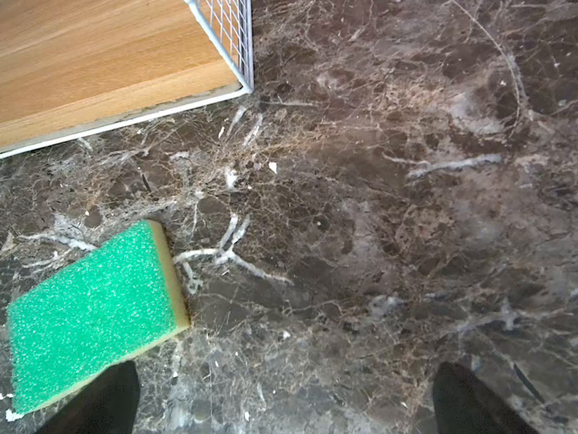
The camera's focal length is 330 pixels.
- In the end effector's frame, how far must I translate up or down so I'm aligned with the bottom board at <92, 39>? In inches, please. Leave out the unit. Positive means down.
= -2.8
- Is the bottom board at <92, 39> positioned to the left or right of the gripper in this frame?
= left
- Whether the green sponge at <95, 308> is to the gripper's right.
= Nope.
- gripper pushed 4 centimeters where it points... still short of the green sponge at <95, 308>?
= Yep.
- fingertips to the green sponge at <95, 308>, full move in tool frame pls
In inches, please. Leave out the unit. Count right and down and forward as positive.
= [-4.6, 2.6, 3.7]
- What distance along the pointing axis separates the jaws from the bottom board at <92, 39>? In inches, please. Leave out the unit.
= 10.1
